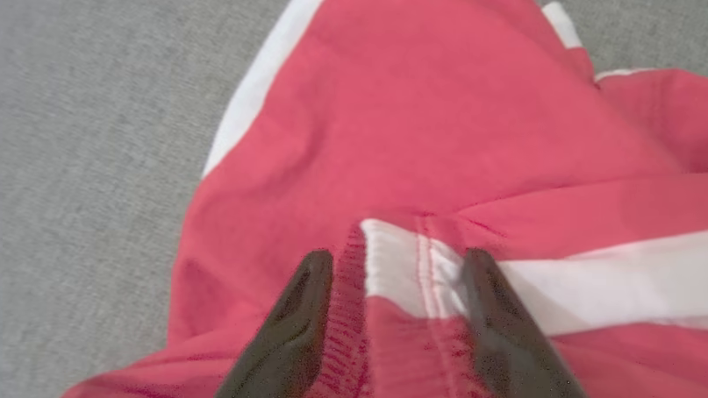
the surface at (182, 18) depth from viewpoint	6.4 in
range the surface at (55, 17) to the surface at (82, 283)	4.0 in
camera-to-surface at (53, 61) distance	6.6 in
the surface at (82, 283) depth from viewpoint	5.7 in
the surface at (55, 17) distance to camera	6.8 in
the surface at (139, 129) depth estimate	6.1 in
